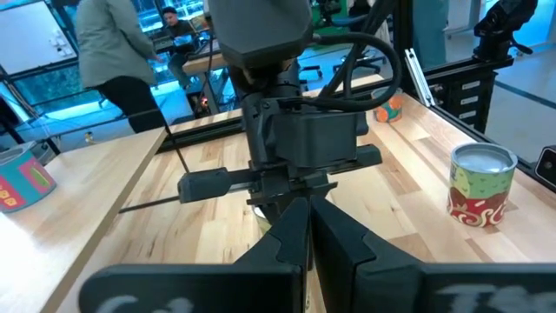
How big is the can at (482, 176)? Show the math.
Real span ≈ 10.4 cm
Endpoints: (478, 226), (486, 143)
Apparent span = sqrt((486 - 478)^2 + (226 - 143)^2) = 83 px
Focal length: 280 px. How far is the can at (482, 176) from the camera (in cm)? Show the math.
Depth = focal length * real span / apparent span = 280 * 10.4 / 83 = 35.1 cm
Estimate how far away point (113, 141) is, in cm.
47.8
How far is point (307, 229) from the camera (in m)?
0.077
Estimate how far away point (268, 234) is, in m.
0.073
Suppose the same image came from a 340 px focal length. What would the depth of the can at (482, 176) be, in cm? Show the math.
Depth = focal length * real span / apparent span = 340 * 10.4 / 83 = 42.6 cm
